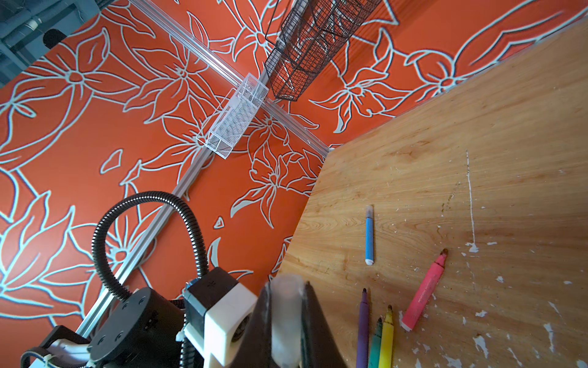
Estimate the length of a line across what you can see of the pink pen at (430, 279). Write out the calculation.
True size ≈ 12.4 cm
Edge pixels: (404, 329), (447, 249)
Apparent size = √((447 − 404)² + (329 − 249)²) = 91 px
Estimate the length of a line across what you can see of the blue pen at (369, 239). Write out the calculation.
True size ≈ 13.5 cm
Edge pixels: (369, 205), (369, 265)
Apparent size = 265 − 205 = 60 px
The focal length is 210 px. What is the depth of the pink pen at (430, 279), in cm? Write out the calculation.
Depth = focal length × true size / apparent size = 210 × 12.4 / 91 = 28.6 cm
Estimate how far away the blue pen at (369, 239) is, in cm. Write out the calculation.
Depth = focal length × true size / apparent size = 210 × 13.5 / 60 = 47.2 cm
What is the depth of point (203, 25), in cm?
71.3
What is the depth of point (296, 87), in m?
0.71
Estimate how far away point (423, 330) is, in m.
0.28
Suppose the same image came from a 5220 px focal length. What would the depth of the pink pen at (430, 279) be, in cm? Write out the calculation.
Depth = focal length × true size / apparent size = 5220 × 12.4 / 91 = 711.3 cm
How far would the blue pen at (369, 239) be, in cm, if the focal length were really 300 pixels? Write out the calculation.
Depth = focal length × true size / apparent size = 300 × 13.5 / 60 = 67.5 cm
